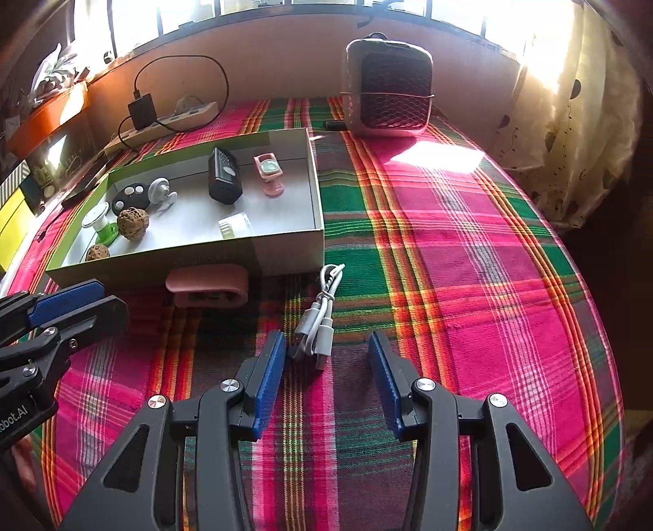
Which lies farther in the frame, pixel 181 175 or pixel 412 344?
pixel 181 175

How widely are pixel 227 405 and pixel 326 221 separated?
14.3cm

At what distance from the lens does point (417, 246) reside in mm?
169

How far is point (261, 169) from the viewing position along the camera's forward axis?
0.192 metres

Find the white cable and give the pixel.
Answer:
(319,322)

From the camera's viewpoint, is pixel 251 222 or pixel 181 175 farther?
pixel 181 175

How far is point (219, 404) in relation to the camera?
0.218ft

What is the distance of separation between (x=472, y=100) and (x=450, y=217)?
1.564 feet

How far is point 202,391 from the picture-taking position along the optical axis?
11.0 cm

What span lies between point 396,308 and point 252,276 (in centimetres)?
8.7

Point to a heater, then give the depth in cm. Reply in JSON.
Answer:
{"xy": [387, 95], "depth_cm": 22.9}

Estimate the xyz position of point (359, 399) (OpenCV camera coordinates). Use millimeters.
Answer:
(17, 61, 111)

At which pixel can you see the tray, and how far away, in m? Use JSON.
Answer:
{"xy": [286, 254], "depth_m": 0.137}

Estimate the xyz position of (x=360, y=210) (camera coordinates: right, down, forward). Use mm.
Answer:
(28, -50, 192)

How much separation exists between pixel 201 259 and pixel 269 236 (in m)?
0.043

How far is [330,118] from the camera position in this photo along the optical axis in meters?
0.331

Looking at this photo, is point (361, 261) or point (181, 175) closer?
point (361, 261)

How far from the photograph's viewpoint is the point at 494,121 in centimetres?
43.6

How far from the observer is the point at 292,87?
0.408 meters

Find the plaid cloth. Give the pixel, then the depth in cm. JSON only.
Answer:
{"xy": [470, 244], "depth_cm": 17.1}

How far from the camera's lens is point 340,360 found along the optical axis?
0.123m

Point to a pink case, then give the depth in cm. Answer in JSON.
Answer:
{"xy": [208, 283], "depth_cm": 12.4}
